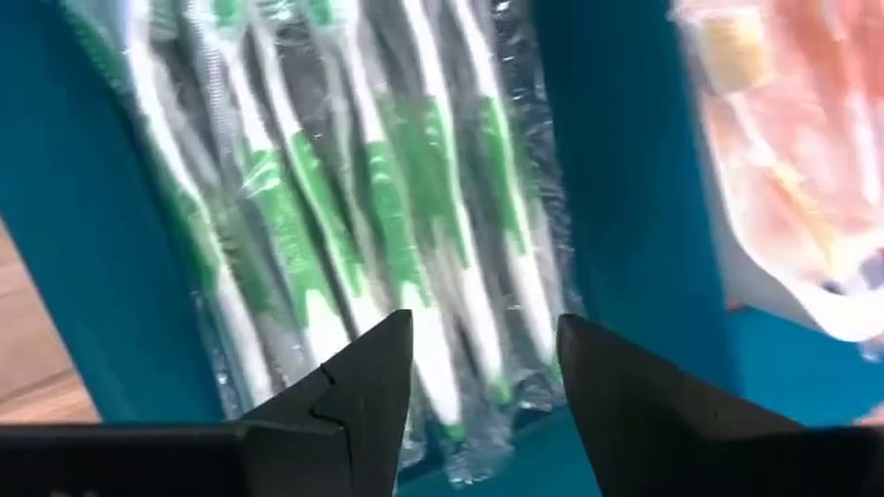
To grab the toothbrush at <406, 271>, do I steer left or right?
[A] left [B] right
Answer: [A]
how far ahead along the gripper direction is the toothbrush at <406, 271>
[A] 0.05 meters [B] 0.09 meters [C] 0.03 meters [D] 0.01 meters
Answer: [A]
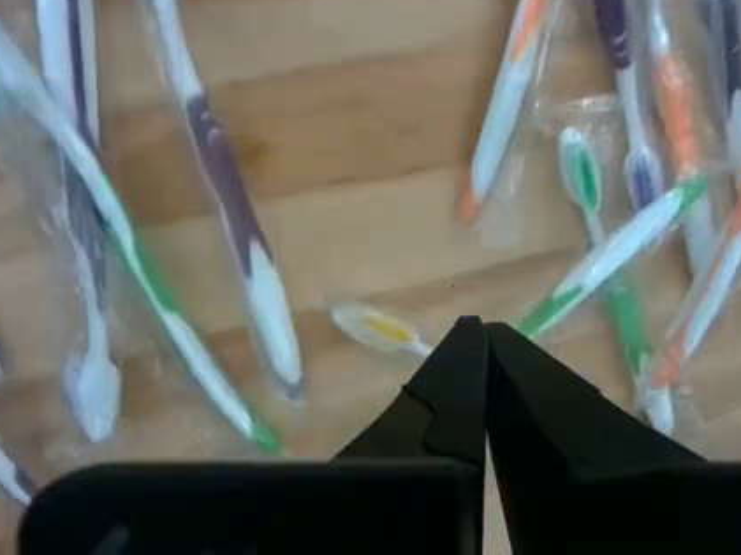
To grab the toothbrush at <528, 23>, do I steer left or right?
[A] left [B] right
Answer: [B]
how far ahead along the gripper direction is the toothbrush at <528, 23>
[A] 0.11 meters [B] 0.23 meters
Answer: [A]
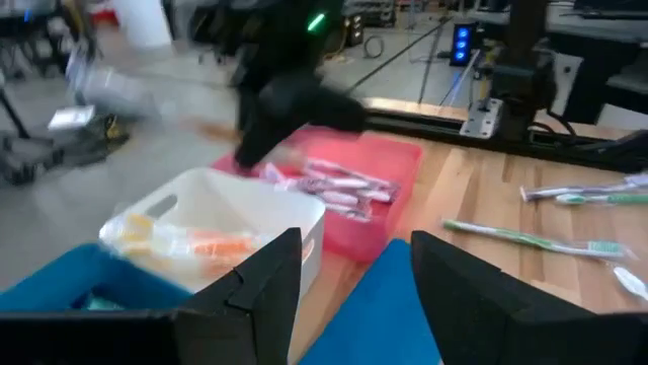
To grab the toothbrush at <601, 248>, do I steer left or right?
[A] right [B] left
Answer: [A]
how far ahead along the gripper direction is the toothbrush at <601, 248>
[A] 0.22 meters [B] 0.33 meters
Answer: [A]
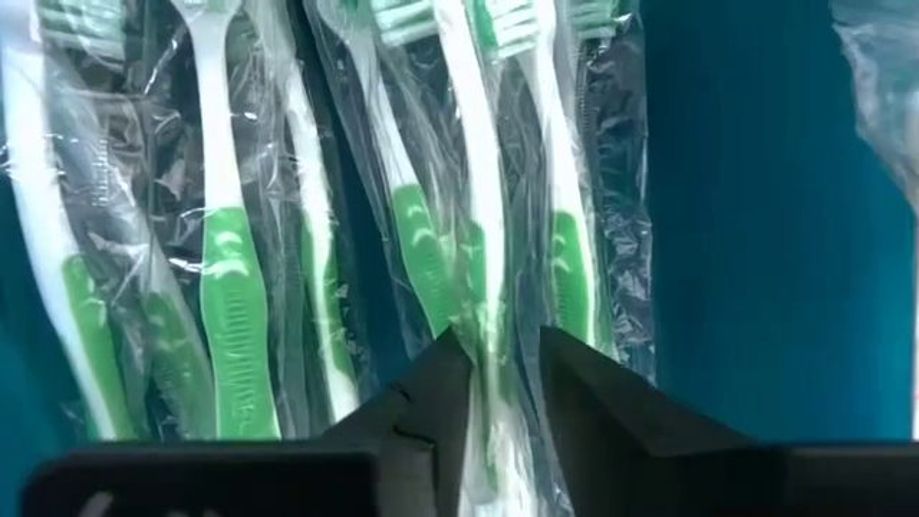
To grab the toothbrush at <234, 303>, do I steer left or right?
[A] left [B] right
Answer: [A]
